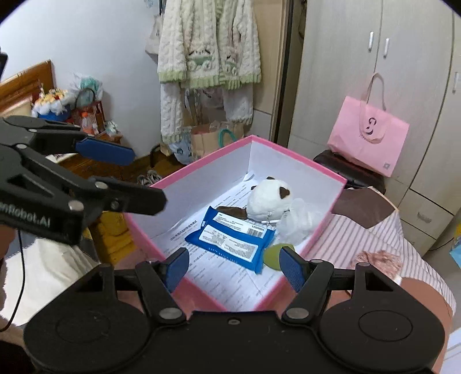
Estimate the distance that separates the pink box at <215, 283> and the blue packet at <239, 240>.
Roughly 76 millimeters.
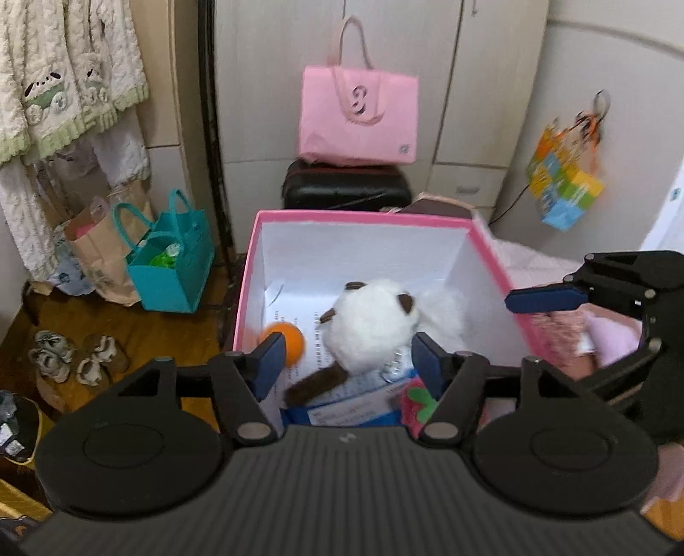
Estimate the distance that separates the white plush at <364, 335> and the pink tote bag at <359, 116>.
Roughly 688 millimeters.
